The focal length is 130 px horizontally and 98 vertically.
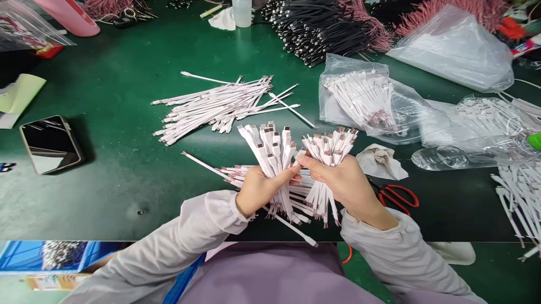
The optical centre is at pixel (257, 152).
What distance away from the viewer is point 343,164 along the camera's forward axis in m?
0.18

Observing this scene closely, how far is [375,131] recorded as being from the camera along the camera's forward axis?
0.31m

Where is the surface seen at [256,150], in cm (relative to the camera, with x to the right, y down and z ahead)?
(-0.2, -0.3, 19.1)

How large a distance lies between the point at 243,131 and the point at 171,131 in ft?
0.70

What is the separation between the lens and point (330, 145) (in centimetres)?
17.9

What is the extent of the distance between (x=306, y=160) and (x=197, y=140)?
0.25 metres

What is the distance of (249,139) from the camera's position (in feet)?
0.64

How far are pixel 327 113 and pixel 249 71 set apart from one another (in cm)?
29.2

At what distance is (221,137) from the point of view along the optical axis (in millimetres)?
323

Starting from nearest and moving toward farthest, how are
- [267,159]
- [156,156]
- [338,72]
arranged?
[267,159] → [156,156] → [338,72]

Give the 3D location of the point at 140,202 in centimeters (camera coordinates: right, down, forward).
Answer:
(-22.9, 13.2, 26.1)

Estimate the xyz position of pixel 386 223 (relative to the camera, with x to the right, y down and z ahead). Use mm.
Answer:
(168, 124, 173)

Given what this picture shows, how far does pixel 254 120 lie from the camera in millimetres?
348

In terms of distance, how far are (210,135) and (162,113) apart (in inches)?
5.76

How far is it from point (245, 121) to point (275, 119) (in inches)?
3.15

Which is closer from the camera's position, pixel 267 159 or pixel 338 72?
pixel 267 159

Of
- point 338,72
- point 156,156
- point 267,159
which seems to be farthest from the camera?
point 338,72

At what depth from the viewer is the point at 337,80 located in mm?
373

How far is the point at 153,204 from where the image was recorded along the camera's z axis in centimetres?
26.1

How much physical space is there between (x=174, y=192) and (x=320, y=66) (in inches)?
25.22

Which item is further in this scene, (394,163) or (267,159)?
(394,163)

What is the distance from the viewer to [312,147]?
0.640 feet
